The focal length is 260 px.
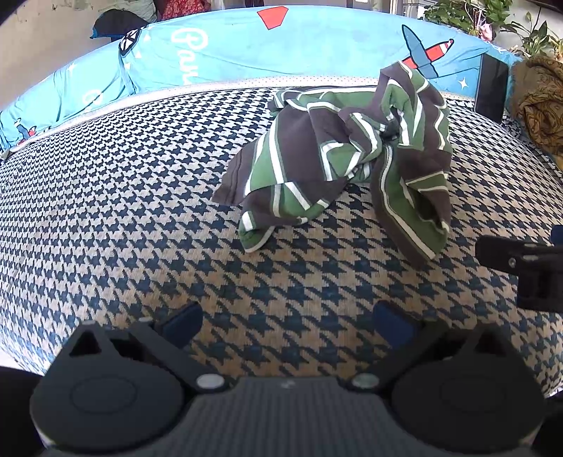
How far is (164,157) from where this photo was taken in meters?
0.327

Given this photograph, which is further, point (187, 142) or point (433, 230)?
point (187, 142)

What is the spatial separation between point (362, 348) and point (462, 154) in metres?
0.315

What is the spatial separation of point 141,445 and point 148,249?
0.781ft

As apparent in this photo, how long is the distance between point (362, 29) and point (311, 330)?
530mm

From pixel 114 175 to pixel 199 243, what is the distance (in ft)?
0.705

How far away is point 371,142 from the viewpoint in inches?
9.00

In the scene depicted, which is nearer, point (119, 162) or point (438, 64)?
point (119, 162)

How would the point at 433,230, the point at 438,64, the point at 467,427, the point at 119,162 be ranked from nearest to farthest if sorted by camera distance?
the point at 467,427, the point at 433,230, the point at 119,162, the point at 438,64

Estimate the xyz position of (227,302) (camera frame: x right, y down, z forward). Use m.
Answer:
(-0.049, 0.049, 0.204)

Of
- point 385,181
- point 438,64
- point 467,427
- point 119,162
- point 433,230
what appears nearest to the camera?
point 467,427

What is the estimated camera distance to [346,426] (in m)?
0.043

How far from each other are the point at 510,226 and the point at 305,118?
0.268 meters

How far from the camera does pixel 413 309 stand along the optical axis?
0.617 feet

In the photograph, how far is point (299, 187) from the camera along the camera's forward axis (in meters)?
0.235

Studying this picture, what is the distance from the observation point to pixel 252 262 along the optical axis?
225 mm

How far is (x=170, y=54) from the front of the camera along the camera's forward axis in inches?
15.98

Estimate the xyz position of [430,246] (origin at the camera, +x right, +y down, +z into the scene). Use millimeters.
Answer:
(117, 3, 192)

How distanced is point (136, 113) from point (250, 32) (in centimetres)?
28.1

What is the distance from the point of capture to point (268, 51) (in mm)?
412

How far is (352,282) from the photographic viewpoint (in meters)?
0.206

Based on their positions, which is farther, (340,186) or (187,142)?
(187,142)

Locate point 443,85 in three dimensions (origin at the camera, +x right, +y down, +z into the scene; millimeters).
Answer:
(332, -335, 410)
